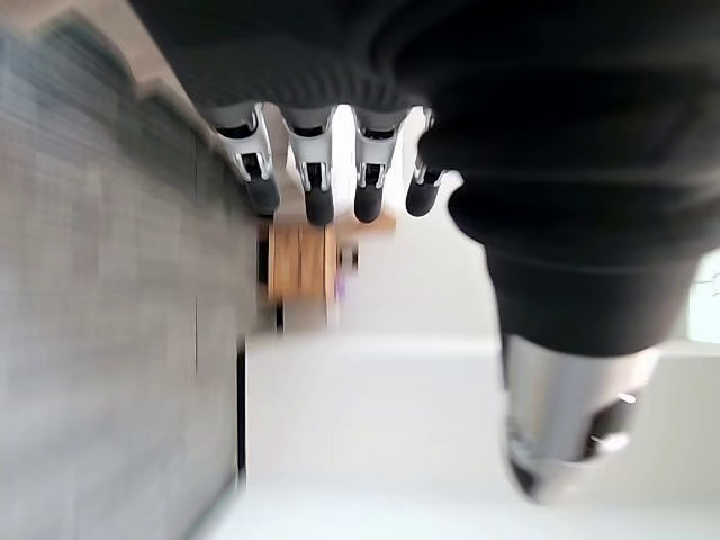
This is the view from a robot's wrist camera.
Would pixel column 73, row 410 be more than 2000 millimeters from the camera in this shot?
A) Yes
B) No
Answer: B) No
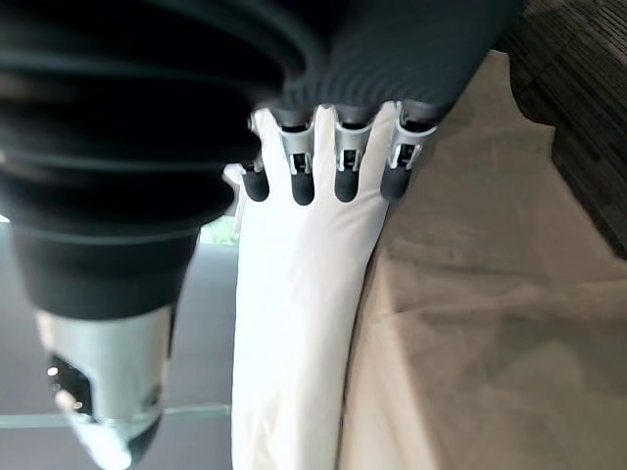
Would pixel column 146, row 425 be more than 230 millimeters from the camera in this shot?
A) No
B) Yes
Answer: A) No
